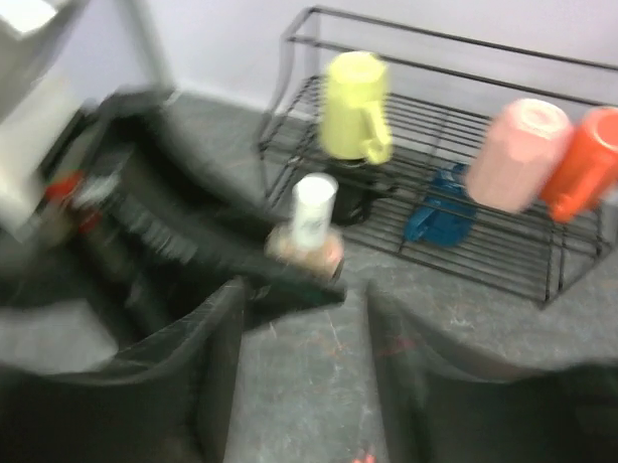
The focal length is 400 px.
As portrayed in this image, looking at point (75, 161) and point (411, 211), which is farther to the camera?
point (411, 211)

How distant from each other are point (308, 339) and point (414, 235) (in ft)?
0.692

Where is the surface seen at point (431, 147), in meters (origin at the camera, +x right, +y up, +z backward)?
(0.220, 0.151, -0.707)

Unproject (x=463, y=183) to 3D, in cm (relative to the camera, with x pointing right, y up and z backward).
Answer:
(19.9, 6.2, -50.6)

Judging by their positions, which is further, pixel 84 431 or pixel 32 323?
pixel 32 323

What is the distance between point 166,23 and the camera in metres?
0.741

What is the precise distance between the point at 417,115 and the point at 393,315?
644mm

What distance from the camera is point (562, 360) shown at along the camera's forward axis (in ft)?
1.667

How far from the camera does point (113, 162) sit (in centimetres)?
12.4

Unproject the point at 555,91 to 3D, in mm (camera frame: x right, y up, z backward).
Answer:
(365, 208, -579)

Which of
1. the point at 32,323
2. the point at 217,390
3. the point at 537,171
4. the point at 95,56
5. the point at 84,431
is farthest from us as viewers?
the point at 95,56

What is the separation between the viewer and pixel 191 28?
28.69 inches

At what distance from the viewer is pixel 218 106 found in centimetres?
80.0

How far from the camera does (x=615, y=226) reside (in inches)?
24.64

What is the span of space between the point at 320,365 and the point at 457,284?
232mm

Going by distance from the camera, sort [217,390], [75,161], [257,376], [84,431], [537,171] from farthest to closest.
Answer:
[257,376]
[537,171]
[75,161]
[217,390]
[84,431]

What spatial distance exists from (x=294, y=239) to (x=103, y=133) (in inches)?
3.32

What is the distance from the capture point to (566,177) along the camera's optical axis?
42.9 centimetres

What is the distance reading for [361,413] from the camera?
1.567ft

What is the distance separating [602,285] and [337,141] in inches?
17.41

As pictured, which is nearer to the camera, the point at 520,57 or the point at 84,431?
the point at 84,431

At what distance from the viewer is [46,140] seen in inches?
4.96

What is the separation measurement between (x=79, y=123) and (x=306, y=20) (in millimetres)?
554
